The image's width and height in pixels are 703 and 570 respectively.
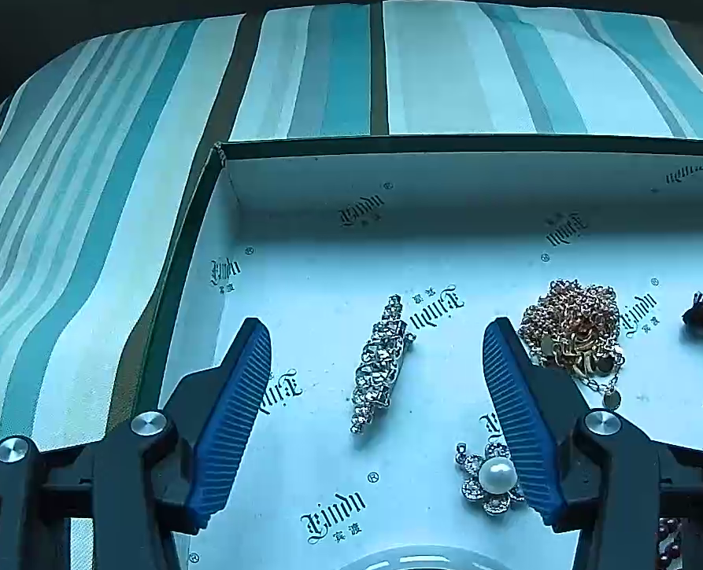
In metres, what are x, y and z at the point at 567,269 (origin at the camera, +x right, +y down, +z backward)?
(0.077, -0.004, -0.160)

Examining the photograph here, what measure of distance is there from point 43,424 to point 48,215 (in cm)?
12.3

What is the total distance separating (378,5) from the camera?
28.5 cm

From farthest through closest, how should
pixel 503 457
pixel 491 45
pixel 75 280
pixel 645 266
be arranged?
pixel 491 45 > pixel 75 280 > pixel 645 266 > pixel 503 457

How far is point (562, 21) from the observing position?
0.269 m

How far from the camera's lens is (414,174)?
0.529 feet

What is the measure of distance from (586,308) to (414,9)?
236mm

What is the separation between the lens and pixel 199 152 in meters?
0.232

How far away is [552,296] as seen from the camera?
14.6 cm

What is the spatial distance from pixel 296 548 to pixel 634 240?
0.521 feet

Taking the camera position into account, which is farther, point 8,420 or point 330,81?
point 330,81

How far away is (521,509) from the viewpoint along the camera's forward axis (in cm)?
12.4

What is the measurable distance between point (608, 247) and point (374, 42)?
7.25 inches

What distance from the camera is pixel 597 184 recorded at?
158 mm

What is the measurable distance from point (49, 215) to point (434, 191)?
197 mm

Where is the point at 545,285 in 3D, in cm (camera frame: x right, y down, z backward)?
(6.7, 0.1, -15.8)

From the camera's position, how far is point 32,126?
10.44 inches

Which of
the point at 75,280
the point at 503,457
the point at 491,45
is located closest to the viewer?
the point at 503,457

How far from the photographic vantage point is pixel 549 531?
11.9cm

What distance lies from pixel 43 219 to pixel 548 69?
28.1 cm

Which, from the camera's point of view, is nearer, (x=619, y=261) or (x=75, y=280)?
(x=619, y=261)

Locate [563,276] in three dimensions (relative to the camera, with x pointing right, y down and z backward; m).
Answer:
(0.074, -0.001, -0.159)

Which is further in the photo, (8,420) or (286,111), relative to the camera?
(286,111)
